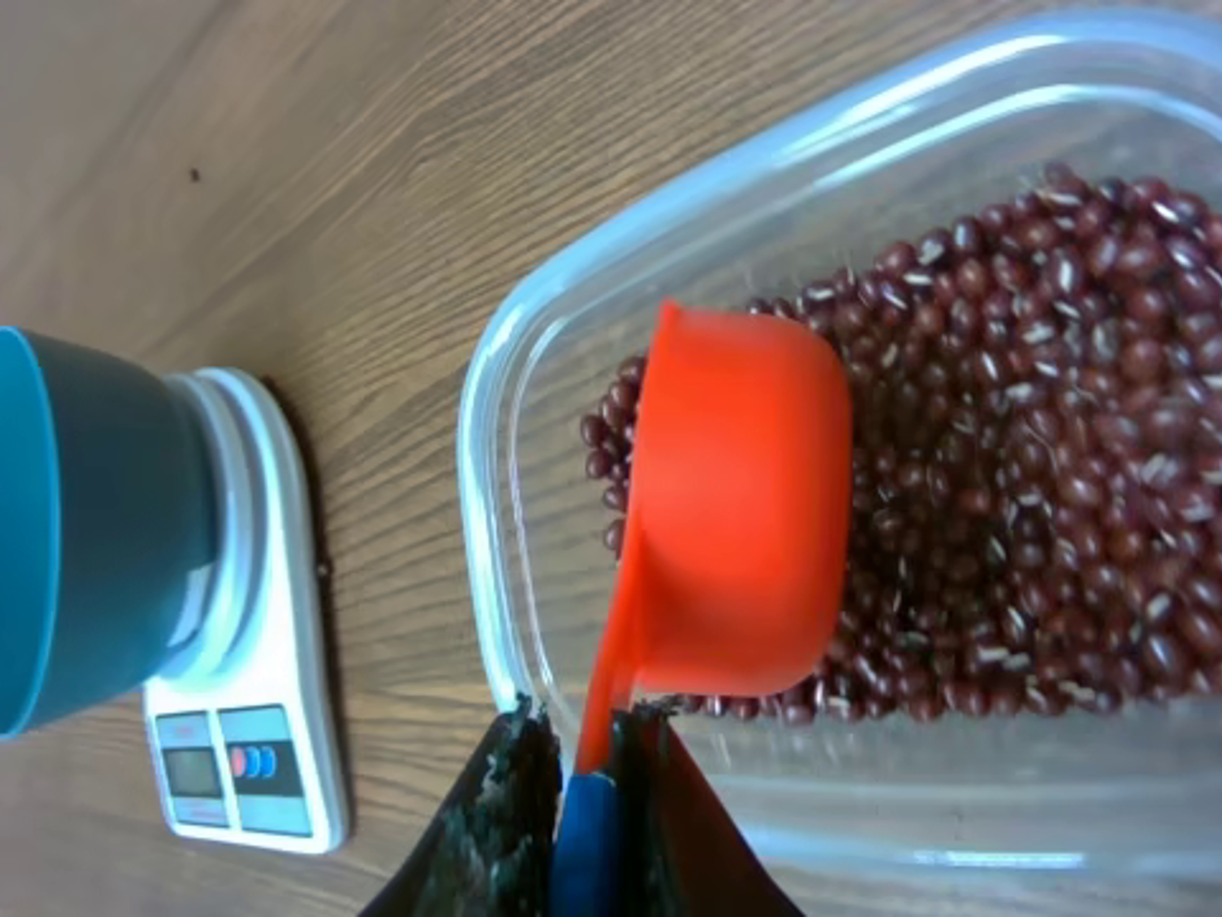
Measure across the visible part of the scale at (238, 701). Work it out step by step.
Physical span ≈ 21.0 cm
Edge pixels: (198, 373), (256, 843)
Span in the image = √((256 − 198)² + (843 − 373)²) = 474 px
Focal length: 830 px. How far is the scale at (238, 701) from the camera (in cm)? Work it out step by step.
Distance from the camera = focal length × physical span / span in the image = 830 × 21.0 / 474 = 36.8 cm
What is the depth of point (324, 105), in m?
0.38
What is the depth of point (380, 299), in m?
0.34
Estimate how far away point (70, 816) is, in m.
0.57
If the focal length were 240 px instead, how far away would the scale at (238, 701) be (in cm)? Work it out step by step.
Distance from the camera = focal length × physical span / span in the image = 240 × 21.0 / 474 = 10.6 cm
